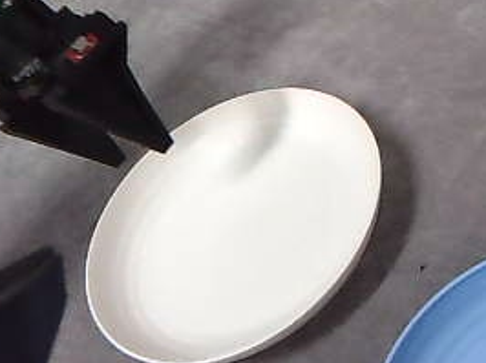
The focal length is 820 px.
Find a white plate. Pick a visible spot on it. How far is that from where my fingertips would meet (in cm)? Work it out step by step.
Where the fingertips would meet: pixel (371, 271), depth ≈ 12.3 cm
White plate: pixel (238, 227), depth ≈ 52.4 cm
Forward = object depth - fingertip depth = 52.4 - 12.3 = 40.1 cm
Right of the fingertips ≈ -8.2 cm
Down from the fingertips ≈ 6.8 cm
Total distance = √(forward² + right² + down²) = √(40.1² + (-8.2)² + 6.8²) = 41.5 cm
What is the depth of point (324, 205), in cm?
50.4
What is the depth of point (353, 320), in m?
0.45
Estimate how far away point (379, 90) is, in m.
0.57
